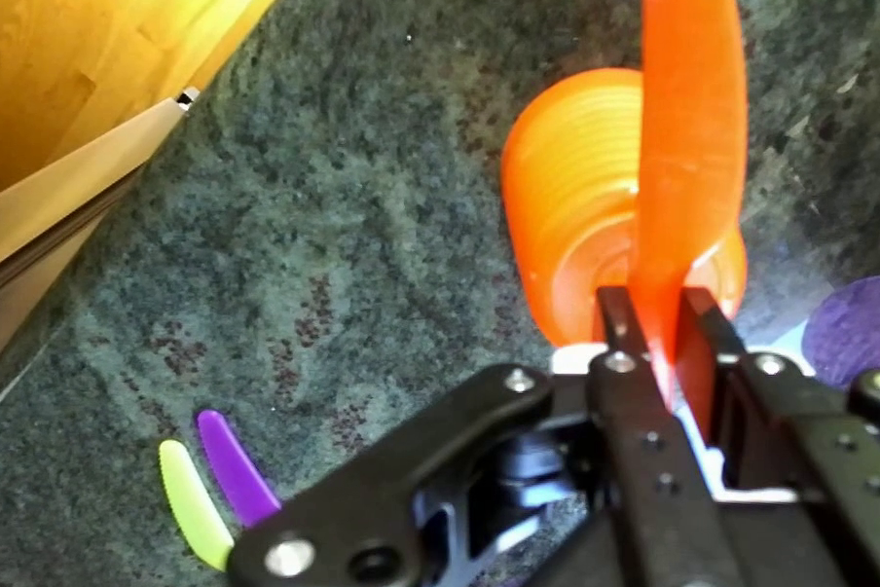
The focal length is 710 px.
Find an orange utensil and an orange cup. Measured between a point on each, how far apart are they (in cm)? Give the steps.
Orange utensil: pixel (691, 176), depth ≈ 15.3 cm
Orange cup: pixel (574, 140), depth ≈ 20.4 cm
Gap in the image plane ≈ 2.7 cm
Depth gap = 20.4 - 15.3 = 5.1 cm
Distance = sqrt(gap in the image plane^2 + depth gap^2) = sqrt(2.7^2 + 5.1^2) = 5.8 cm
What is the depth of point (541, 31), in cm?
23.4
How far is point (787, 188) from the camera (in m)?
0.259
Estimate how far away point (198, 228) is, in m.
0.269
